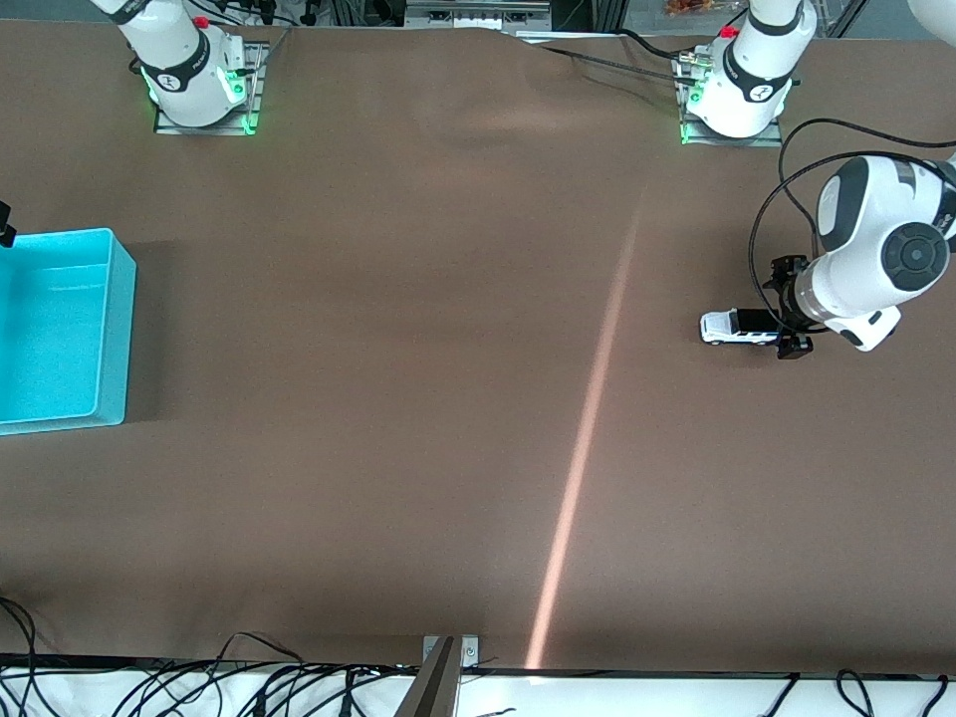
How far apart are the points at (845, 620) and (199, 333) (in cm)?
112.7
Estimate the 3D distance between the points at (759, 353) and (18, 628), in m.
1.244
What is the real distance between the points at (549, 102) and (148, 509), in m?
1.008
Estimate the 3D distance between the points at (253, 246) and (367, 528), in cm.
54.4
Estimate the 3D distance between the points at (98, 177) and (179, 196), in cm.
16.4
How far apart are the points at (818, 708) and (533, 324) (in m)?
0.716
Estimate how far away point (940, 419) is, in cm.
107.3
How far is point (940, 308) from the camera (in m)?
1.139
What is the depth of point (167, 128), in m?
1.257
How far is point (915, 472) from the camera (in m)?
1.044
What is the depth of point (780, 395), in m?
1.083
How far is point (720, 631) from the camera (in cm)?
96.7
